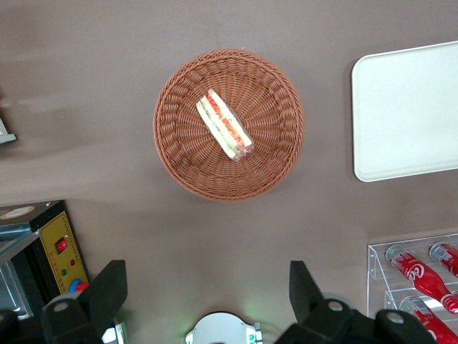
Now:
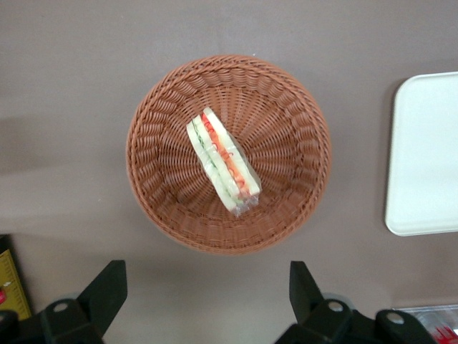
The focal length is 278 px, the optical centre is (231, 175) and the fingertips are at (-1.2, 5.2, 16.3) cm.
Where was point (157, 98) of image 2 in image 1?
[174, 84]
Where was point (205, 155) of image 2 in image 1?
[211, 123]
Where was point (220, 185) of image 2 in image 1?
[223, 142]
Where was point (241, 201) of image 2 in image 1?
[239, 150]
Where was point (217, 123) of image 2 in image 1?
[219, 99]
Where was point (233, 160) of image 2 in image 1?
[232, 124]
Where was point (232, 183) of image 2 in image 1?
[231, 139]
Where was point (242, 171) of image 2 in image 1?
[238, 131]
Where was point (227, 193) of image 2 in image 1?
[229, 146]
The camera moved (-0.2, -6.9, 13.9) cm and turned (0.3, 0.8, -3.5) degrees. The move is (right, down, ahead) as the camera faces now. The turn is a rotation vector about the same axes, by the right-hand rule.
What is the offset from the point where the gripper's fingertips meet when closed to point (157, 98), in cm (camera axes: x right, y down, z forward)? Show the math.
Same point in image 1: (174, 84)
Lens distortion: small
Corrected for the turn = (174, 84) rotated by (-0.3, -0.8, 3.5) degrees = (176, 82)
Shift in x = 176 - 157 = 19 px
Pixels from centre = 176 - 231 = -55 px
Depth = (focal length · move right - pixels from centre · move ahead) / shift = (278 · (-0.2) - (-55) · 13.9) / 19 = (-55.6 - (-764.5)) / 19 = 708.9 / 19 = 37.3 cm
Right of the camera = (x - centre x) · depth / focal length = (157 - 231) · 37.3 / 278 = -9.9 cm
Down from the camera = (y - centre y) · depth / focal length = (98 - 175) · 37.3 / 278 = -10.3 cm
Offset = (right, down, depth) - fingertips = (-9.9, -10.3, 37.3) - (-1.2, 5.2, 16.3) = (-8.7, -15.5, 21.0) cm
Between the fingers? no
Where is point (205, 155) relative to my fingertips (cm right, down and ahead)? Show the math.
Same point in image 1: (211, 123)
Lens distortion: small
Corrected for the turn = (211, 123) rotated by (-0.3, -0.8, 3.5) degrees = (210, 123)
Shift in y = 123 - 155 = -32 px
Pixels from centre = 123 - 175 = -52 px
Depth = (focal length · move down - pixels from centre · move ahead) / shift = (278 · (-6.9) - (-52) · 13.9) / (-32) = (-1918.2 - (-722.8)) / (-32) = -1195.4 / (-32) = 37.4 cm
Right of the camera = (x - centre x) · depth / focal length = (205 - 231) · 37.4 / 278 = -3.5 cm
Down from the camera = (y - centre y) · depth / focal length = (155 - 175) · 37.4 / 278 = -2.7 cm
Offset = (right, down, depth) - fingertips = (-3.5, -2.7, 37.4) - (-1.2, 5.2, 16.3) = (-2.3, -7.9, 21.1) cm
Between the fingers? no
